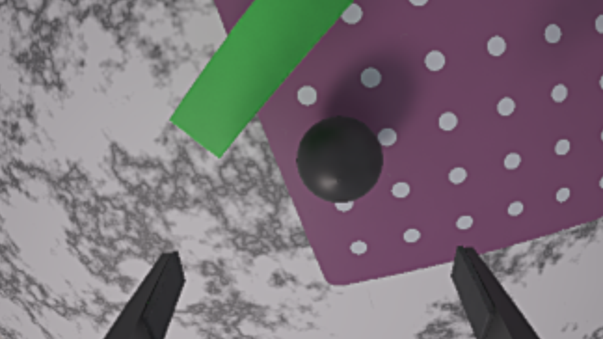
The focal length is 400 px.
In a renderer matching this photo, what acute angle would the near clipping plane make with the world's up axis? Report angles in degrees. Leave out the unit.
62

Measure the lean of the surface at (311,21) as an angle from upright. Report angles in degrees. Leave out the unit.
90

